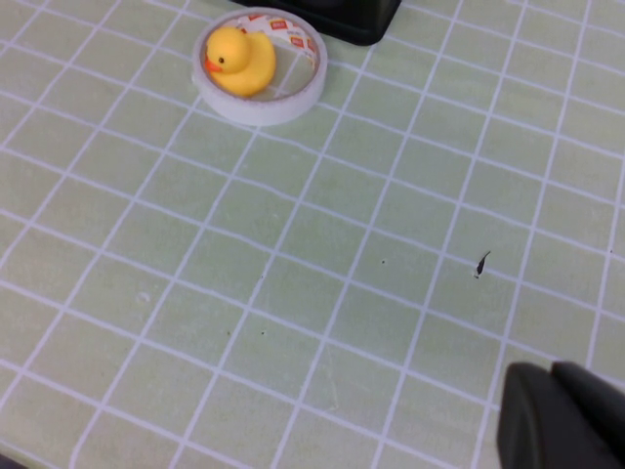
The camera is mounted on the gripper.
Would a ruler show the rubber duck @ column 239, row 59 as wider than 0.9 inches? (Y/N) Y.
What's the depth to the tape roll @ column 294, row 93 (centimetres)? 40.0 centimetres, roughly.
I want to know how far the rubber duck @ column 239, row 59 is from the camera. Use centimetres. It's roughly 39.0 centimetres from the lens.
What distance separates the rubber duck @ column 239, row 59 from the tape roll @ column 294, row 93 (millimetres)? About 42 millimetres.
